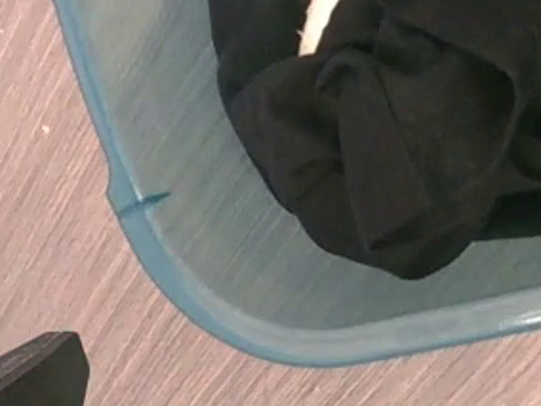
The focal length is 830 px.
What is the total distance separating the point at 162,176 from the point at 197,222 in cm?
2.1

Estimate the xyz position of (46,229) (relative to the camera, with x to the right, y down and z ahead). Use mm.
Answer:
(-115, 15, 438)

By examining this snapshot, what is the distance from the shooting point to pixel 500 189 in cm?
26.6

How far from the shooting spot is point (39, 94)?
0.427 metres

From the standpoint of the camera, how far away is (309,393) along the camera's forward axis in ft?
1.256

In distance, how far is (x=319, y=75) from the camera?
0.890 feet

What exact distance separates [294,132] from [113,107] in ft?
0.233

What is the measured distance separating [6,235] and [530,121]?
0.983 ft

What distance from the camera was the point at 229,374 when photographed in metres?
0.401

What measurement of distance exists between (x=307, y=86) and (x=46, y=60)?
0.192 metres

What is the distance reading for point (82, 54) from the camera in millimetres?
308

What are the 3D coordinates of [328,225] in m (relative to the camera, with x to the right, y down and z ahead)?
(0.021, 0.008, 0.289)

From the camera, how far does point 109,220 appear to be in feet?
1.373

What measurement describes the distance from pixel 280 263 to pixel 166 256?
46 mm

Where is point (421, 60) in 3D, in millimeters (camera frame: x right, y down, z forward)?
(44, -40, 236)

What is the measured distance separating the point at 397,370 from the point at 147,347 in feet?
0.435

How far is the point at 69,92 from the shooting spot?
0.418 meters

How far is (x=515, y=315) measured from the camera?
0.250 meters
